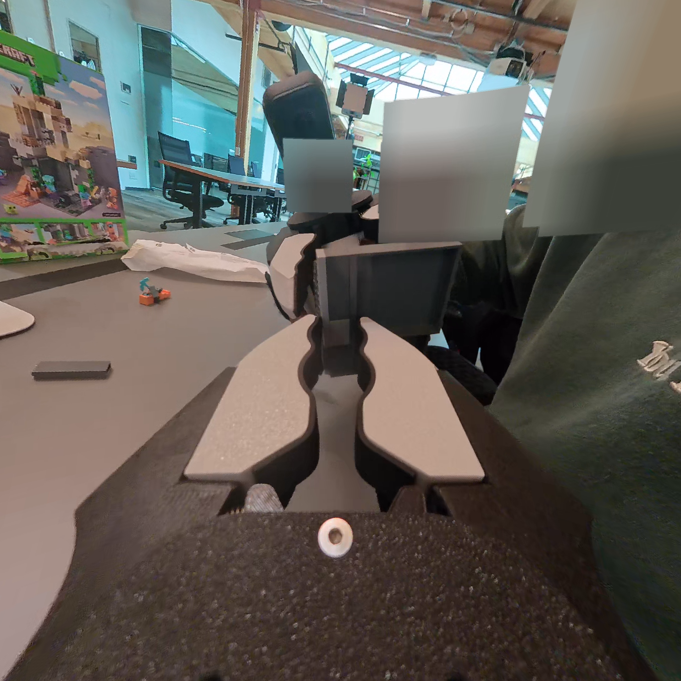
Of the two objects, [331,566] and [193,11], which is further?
[193,11]

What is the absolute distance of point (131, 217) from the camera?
3530 mm

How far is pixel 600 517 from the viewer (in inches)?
5.64

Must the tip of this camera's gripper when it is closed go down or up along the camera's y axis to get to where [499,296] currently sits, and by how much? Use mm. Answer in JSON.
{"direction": "up", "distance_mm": 50}

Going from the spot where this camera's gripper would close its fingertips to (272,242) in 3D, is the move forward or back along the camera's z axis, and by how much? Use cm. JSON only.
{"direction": "forward", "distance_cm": 7.5}

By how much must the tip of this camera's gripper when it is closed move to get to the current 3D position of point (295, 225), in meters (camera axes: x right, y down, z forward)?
(-0.033, -0.080, 0.078)

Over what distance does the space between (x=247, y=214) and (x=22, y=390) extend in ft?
13.859

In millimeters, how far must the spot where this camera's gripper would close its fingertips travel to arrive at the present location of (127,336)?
298

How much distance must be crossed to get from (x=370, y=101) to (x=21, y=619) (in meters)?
3.446

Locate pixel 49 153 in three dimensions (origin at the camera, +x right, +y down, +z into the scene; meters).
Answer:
(-0.415, -0.266, 0.407)

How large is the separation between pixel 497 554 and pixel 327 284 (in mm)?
101

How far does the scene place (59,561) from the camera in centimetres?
14.6

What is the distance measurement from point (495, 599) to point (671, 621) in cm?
14.8

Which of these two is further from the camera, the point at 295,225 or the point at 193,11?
the point at 193,11

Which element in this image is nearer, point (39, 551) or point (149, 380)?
point (39, 551)

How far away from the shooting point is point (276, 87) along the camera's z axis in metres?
0.191

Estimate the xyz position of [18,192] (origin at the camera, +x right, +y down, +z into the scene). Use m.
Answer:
(-0.439, -0.201, 0.389)

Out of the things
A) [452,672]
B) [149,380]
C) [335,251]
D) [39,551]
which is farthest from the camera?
[149,380]

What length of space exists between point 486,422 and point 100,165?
661 millimetres

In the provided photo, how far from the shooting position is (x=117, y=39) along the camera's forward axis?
4.113 meters

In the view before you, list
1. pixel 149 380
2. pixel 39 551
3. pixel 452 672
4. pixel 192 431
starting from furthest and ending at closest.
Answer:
pixel 149 380 > pixel 39 551 > pixel 192 431 > pixel 452 672

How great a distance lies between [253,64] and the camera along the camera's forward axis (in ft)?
14.059

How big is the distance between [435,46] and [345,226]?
555.6 cm

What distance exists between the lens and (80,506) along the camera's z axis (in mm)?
164

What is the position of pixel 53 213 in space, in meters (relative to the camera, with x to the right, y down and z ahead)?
(-0.431, -0.191, 0.430)

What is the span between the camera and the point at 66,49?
3.662 metres

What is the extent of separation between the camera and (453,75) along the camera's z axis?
15.730ft
